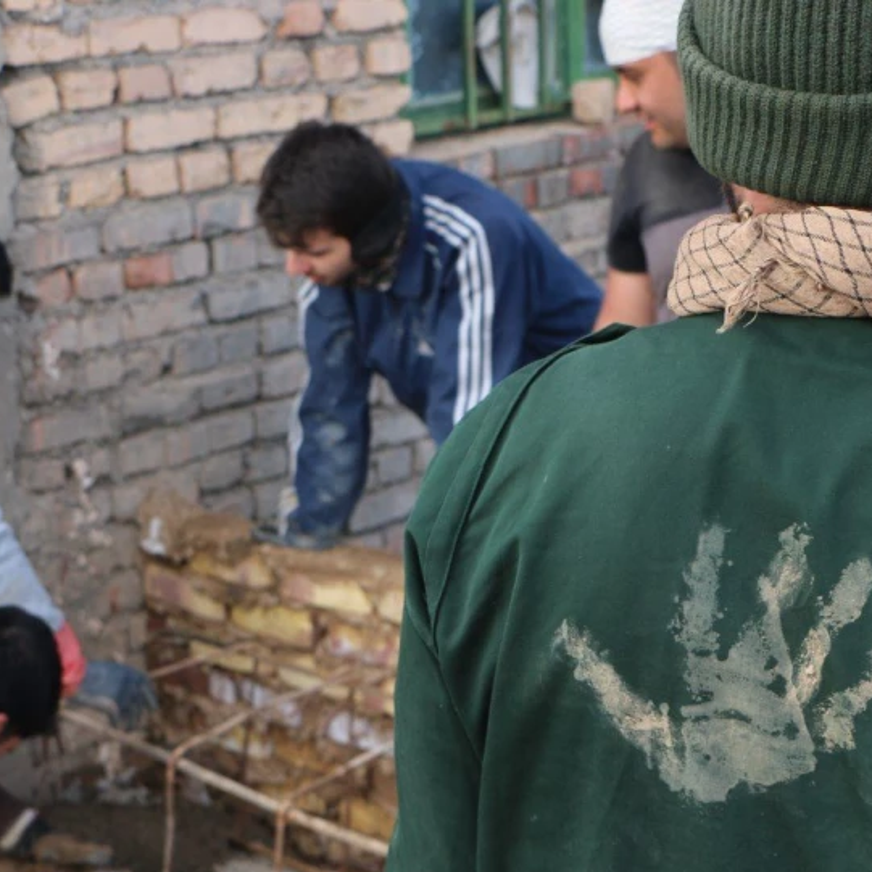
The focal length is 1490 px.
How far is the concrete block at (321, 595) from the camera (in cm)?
359.4
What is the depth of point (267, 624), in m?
3.723
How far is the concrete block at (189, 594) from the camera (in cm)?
389.8
